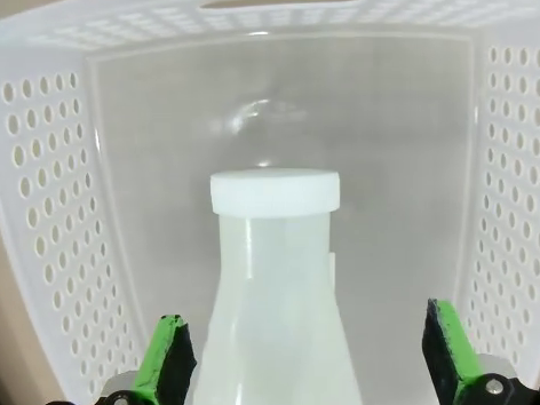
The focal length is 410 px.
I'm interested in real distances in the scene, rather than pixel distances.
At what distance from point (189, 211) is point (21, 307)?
13.8 centimetres

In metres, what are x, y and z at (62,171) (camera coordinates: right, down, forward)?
(-0.091, -0.015, 0.167)

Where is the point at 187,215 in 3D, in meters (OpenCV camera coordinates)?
(-0.041, 0.006, 0.205)

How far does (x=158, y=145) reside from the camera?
0.636 ft

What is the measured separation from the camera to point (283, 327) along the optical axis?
156 millimetres

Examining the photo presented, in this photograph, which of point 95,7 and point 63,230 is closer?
point 95,7

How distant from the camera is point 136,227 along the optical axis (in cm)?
20.7

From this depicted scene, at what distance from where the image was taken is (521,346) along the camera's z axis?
15.6 cm

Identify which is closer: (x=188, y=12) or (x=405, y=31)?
(x=188, y=12)

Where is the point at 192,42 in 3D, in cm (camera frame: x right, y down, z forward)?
(-3.6, -7.2, 17.7)

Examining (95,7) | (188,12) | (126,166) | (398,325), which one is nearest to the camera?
(95,7)

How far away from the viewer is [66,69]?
165mm

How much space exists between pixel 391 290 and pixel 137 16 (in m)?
0.181

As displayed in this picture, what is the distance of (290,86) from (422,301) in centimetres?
13.8

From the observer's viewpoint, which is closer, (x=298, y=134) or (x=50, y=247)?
(x=50, y=247)

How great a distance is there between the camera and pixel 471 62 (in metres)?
0.176

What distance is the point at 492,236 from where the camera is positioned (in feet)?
0.600

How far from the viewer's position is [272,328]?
0.513ft

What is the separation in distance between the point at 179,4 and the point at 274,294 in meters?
0.109

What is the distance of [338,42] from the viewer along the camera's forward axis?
17.7cm

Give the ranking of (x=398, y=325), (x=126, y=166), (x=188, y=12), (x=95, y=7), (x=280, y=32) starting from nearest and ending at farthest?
(x=95, y=7)
(x=188, y=12)
(x=280, y=32)
(x=126, y=166)
(x=398, y=325)

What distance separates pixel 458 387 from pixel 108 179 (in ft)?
0.587
